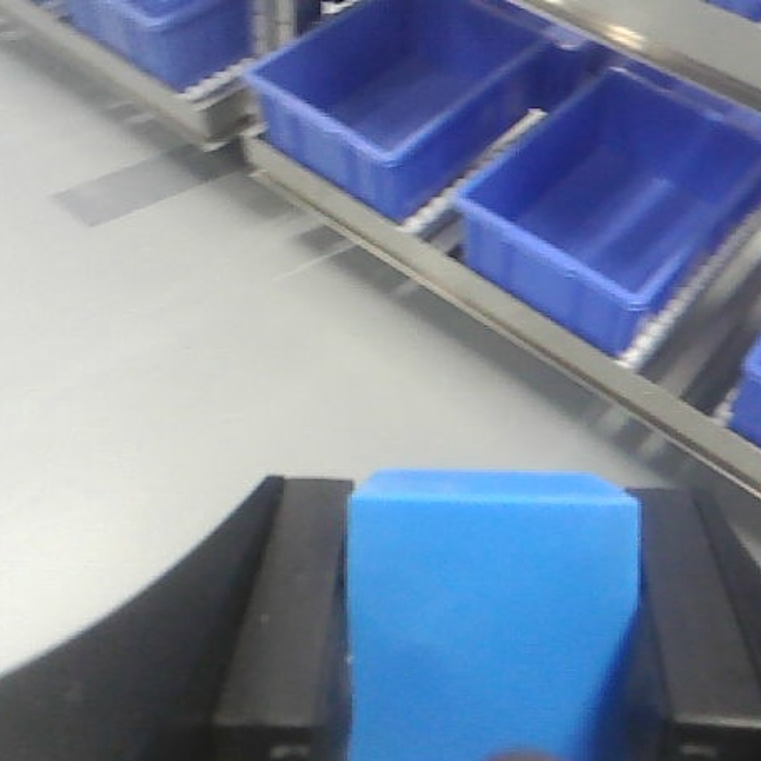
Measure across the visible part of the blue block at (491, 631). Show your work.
Actual span ~ 3.5 cm
Edge pixels: (490, 755), (494, 473)
Apparent span = sqrt((494 - 490)**2 + (755 - 473)**2) = 282 px
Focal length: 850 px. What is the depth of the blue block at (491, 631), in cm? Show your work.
Depth = focal length * actual span / apparent span = 850 * 3.5 / 282 = 10.5 cm
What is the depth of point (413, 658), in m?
0.10
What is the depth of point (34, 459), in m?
1.36
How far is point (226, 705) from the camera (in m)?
0.08
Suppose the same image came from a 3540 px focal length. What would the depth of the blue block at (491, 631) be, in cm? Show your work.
Depth = focal length * actual span / apparent span = 3540 * 3.5 / 282 = 43.9 cm
